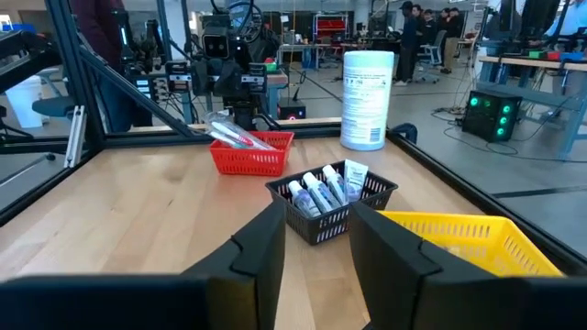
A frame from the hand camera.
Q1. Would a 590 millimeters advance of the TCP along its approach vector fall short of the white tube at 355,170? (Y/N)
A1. N

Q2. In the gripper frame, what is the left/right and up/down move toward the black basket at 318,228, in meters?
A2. Right by 0.021 meters, then down by 0.146 meters

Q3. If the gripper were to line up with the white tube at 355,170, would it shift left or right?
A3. Right

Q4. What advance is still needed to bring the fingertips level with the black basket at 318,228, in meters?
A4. 0.216 meters

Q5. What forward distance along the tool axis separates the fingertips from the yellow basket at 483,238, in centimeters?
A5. 18.7 centimeters

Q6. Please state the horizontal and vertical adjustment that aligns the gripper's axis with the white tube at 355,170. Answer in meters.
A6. Right by 0.084 meters, then down by 0.111 meters

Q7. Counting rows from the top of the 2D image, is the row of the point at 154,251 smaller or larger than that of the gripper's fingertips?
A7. Larger

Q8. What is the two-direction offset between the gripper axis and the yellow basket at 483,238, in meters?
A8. Right by 0.206 meters, then down by 0.141 meters

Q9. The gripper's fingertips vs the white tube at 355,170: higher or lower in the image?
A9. Lower

